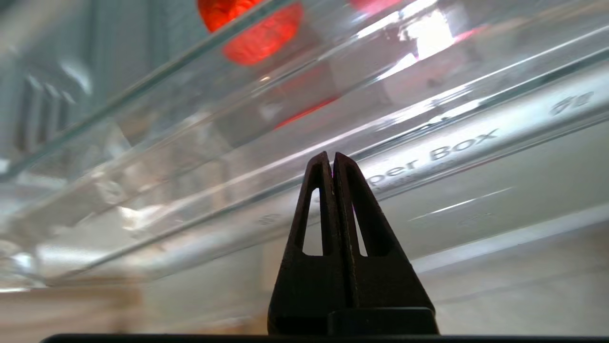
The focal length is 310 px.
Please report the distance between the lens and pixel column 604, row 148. Roughly 192 millimetres
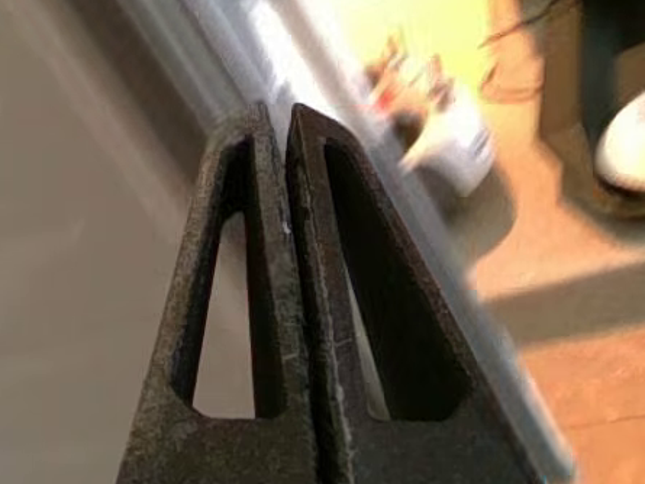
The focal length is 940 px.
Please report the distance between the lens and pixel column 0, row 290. Roughly 387 millimetres
